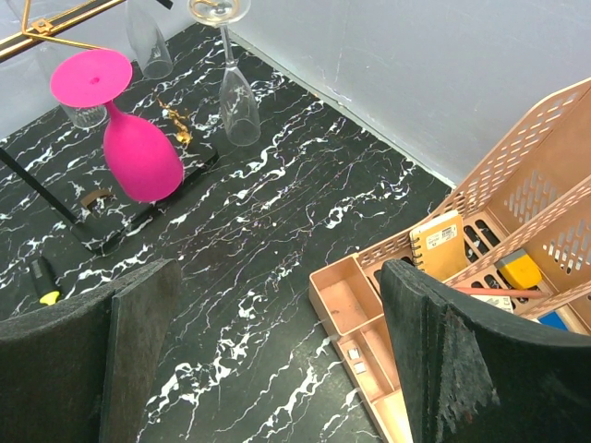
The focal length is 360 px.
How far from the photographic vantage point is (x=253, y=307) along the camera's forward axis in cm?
52.3

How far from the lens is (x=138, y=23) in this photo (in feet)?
2.119

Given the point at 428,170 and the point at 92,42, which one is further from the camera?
the point at 92,42

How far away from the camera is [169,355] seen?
0.494m

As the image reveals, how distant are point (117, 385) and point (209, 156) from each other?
0.560 m

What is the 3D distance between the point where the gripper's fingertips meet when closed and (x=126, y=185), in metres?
0.368

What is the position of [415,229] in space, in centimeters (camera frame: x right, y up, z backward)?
(15.7, -0.6, -47.9)

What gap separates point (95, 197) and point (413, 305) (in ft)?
1.996

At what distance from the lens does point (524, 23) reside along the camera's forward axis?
41.5 centimetres

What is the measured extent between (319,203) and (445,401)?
1.694 ft

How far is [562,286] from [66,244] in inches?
29.23

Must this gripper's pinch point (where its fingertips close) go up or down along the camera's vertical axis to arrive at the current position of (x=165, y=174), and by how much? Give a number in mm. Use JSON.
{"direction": "up", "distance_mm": 79}

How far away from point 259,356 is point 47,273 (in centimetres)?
34.4

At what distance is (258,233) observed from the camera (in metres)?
0.578

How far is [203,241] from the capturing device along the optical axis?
572mm

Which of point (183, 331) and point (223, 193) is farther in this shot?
point (223, 193)

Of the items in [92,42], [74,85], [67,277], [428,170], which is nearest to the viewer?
[74,85]

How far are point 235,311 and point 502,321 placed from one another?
0.471m

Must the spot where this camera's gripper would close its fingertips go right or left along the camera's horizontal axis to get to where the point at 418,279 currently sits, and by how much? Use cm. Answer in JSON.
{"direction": "right", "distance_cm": 4.7}

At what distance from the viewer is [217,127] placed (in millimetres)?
680

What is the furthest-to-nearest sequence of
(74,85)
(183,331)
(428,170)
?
(428,170)
(183,331)
(74,85)

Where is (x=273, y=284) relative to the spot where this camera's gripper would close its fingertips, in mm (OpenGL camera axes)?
(-25, -72, -389)

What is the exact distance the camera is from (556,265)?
1.612 feet

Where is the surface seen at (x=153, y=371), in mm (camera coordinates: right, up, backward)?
(-50, -51, -126)

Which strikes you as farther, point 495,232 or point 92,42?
point 92,42

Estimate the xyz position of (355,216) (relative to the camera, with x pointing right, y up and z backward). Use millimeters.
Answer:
(97, 14, -589)

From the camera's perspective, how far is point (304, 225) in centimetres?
58.3
